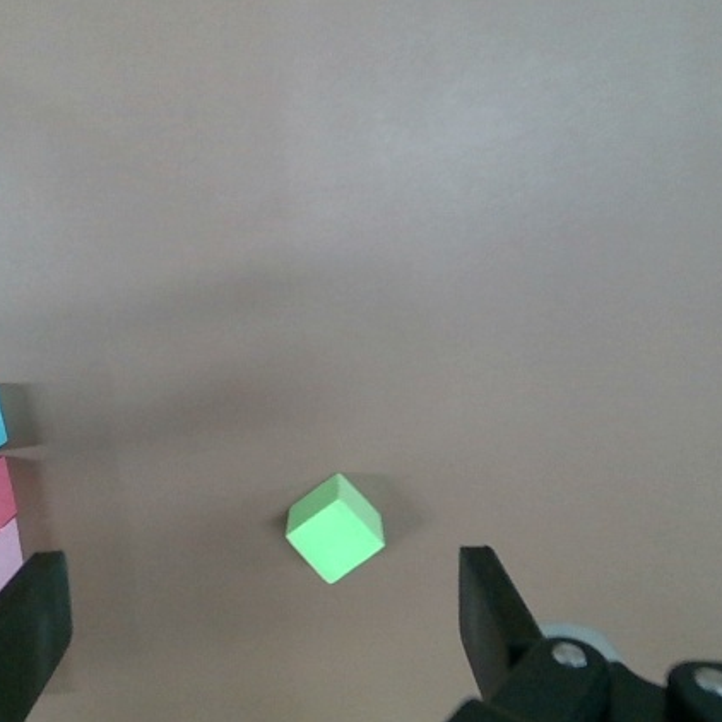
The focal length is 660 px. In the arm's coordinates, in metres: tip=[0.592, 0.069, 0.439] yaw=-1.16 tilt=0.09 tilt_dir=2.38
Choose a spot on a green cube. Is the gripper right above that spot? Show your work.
Green cube: at (334, 527)
Where the gripper would land: (333, 309)
Offset right in the image ≈ 0.002 m
Offset up in the image ≈ -0.180 m
Image right, in the arm's axes = (cos(yaw), sin(yaw)) = (cos(-1.16), sin(-1.16)) = (0.399, -0.917)
Image up, in the arm's axes = (-sin(yaw), cos(yaw)) = (0.917, 0.399)
Move = offset right × image right + offset up × image up = 0.002 × (0.399, -0.917) + (-0.180) × (0.917, 0.399) = (-0.164, -0.074) m
New position = tip + move = (0.592, 0.069) + (-0.164, -0.074) = (0.428, -0.005) m
Distance to move = √((-0.164)² + (-0.074)²) = 0.180 m
Lined up (within 0.02 m)? 0.180 ≥ 0.02, so no
